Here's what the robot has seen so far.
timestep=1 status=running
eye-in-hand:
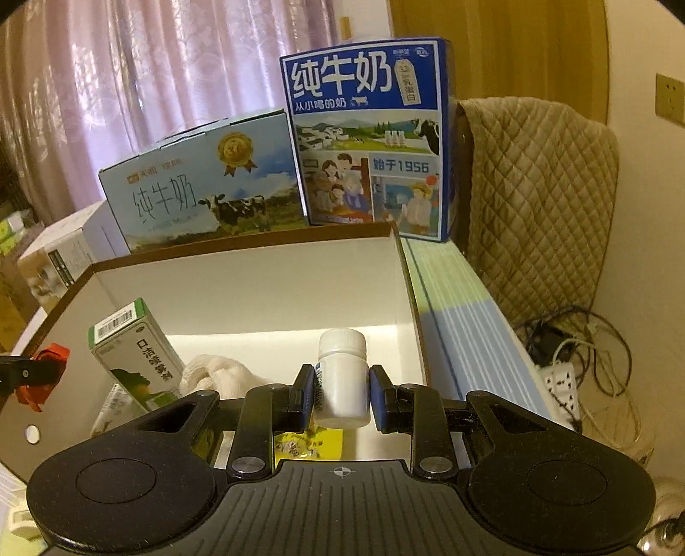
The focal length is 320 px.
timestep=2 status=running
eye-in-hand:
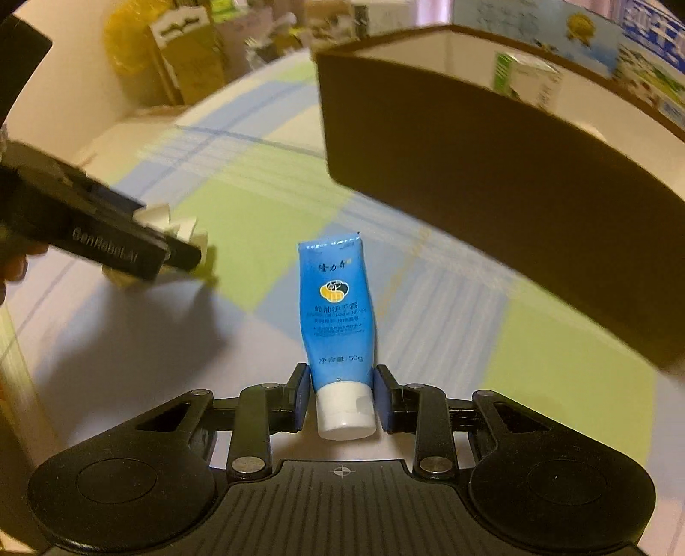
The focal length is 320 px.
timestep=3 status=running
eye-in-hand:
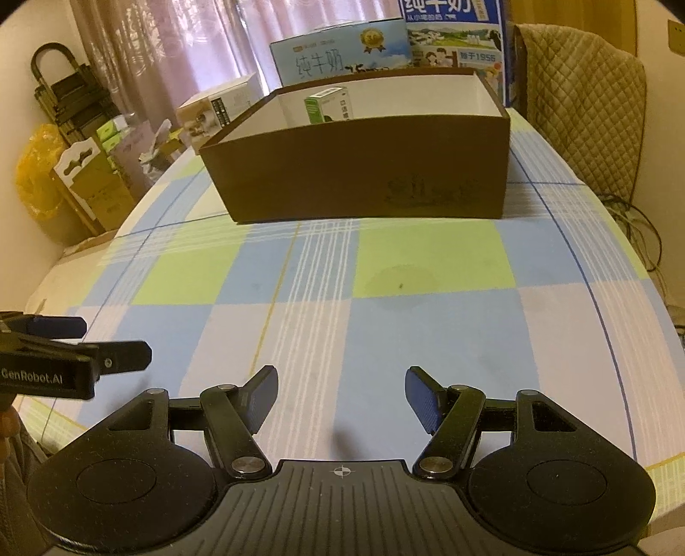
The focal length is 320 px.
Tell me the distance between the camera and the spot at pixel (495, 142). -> Approx. 24.5 cm.
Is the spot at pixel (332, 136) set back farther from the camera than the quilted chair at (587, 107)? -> Nope.
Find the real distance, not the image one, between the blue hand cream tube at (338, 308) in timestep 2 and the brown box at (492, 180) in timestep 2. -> Approx. 11.6 cm.
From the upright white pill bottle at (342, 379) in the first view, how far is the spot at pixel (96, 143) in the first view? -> Approx. 163.1 cm.
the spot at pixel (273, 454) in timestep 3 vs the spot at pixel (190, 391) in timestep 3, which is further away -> The spot at pixel (190, 391) in timestep 3.
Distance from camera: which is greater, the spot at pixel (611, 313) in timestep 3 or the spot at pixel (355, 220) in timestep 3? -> The spot at pixel (355, 220) in timestep 3.
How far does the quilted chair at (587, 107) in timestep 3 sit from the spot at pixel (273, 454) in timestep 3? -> Approx. 93.2 cm.
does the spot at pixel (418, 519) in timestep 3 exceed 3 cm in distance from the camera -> Yep.
